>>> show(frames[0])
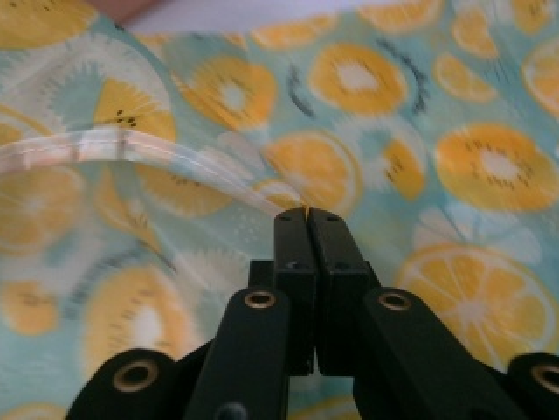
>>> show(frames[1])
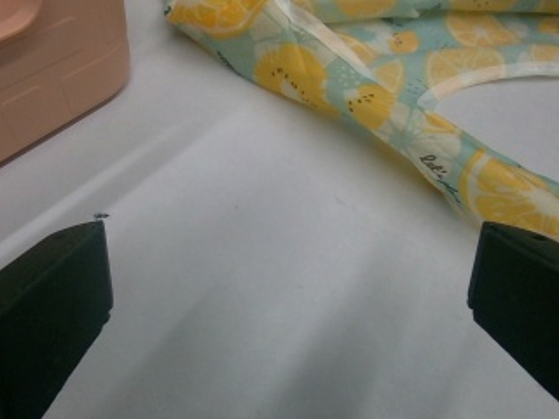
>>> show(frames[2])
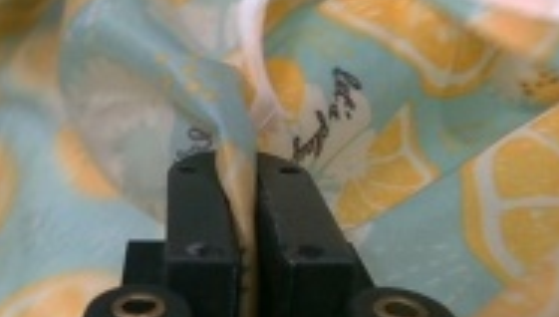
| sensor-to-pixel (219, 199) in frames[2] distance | 8.8 cm |
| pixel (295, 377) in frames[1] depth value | 11.9 cm |
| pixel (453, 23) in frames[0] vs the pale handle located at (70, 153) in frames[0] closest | the pale handle located at (70, 153) in frames[0] |
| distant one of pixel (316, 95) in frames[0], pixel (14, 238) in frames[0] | pixel (316, 95) in frames[0] |
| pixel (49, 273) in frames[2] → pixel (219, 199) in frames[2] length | 11.1 cm |
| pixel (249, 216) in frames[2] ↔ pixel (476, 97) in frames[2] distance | 11.4 cm |
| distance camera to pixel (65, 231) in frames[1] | 7.8 cm |
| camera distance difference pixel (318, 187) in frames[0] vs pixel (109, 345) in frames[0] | 4.6 cm |
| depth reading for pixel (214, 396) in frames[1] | 11.2 cm |
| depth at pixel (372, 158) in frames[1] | 17.6 cm |
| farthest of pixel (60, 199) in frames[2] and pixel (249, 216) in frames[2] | pixel (60, 199) in frames[2] |
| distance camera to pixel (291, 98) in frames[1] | 18.9 cm |
